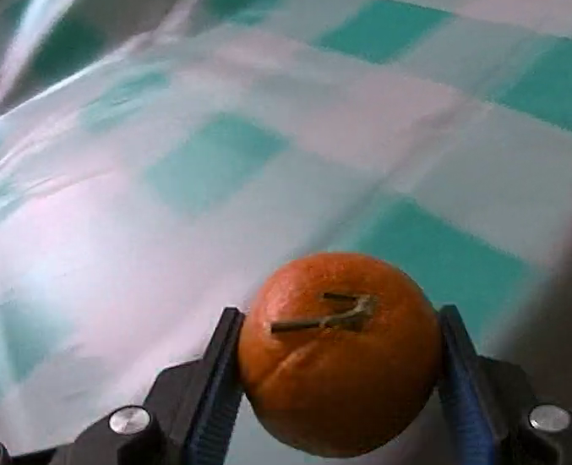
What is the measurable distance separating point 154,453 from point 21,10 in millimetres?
475

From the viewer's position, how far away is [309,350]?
92 mm

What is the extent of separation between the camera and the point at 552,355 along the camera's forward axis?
13.3 cm

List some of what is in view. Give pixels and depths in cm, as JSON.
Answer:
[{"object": "short stem", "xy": [357, 317], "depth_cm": 9.4}, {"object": "green-and-white checked cloth", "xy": [259, 44], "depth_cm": 27.6}]

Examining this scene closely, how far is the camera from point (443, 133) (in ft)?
0.598

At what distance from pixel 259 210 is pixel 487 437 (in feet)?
0.427

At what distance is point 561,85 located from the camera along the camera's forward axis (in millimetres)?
178

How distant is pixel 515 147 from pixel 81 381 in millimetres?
171

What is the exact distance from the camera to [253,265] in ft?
0.566

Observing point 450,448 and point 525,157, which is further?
point 525,157

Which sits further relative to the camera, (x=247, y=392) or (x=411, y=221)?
(x=411, y=221)

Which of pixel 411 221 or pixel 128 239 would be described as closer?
pixel 411 221

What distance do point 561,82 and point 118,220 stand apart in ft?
0.630

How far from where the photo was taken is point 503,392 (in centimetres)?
8.4

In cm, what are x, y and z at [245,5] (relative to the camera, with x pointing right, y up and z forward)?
(-2.9, 14.6, 31.4)

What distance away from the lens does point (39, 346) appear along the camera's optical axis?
0.183m

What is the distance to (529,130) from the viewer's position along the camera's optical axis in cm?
16.9

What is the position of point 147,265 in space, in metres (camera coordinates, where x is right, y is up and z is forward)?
(-0.052, -0.013, 0.190)
